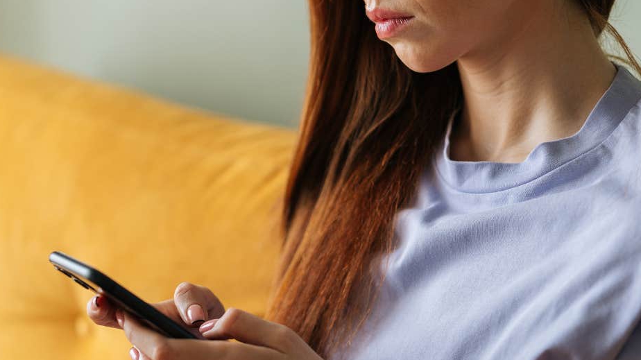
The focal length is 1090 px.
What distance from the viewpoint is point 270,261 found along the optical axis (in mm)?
1148

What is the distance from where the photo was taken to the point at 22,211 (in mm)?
1390

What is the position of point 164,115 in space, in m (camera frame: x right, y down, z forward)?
(-0.20, -0.08, 1.39)

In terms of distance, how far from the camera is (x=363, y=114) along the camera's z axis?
105cm

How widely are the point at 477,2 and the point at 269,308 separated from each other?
0.38m

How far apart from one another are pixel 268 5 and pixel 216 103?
0.22 meters

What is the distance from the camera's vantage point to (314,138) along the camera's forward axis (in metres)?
1.07

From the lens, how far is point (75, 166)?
1365 mm

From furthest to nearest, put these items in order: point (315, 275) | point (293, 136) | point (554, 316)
point (293, 136) > point (315, 275) > point (554, 316)

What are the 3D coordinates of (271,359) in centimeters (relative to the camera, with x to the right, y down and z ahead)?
(-3, 12, 75)

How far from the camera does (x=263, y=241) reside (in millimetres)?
1160

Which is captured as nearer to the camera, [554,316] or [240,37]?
[554,316]

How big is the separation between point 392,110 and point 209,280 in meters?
0.29

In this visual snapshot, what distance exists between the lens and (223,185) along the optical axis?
123 centimetres

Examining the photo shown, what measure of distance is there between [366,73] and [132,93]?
53 cm

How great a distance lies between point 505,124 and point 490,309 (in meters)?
0.16

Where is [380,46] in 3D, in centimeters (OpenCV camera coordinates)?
(6, -12, 103)

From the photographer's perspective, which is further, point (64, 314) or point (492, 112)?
point (64, 314)

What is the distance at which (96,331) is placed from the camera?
1.30 m

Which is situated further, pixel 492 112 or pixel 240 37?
pixel 240 37

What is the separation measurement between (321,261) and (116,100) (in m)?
0.55

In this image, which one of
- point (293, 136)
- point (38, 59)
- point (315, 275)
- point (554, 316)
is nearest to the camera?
point (554, 316)

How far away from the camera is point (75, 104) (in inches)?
57.1
